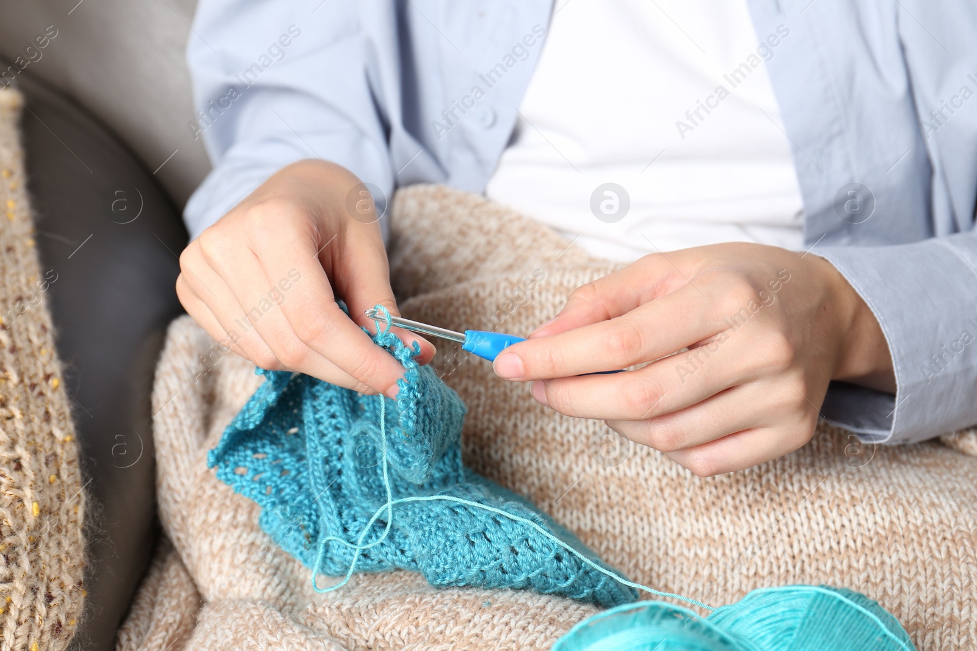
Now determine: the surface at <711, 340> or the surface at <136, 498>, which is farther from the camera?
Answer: As for the surface at <711, 340> and the surface at <136, 498>, the farther away is the surface at <136, 498>.
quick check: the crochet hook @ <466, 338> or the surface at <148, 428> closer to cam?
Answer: For the crochet hook @ <466, 338> versus the surface at <148, 428>, closer to the camera is the crochet hook @ <466, 338>.
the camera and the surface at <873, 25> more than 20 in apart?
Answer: nope
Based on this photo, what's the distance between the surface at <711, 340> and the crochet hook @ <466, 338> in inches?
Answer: The surface at <711, 340> and the crochet hook @ <466, 338> sit about 3.7 in from each other.
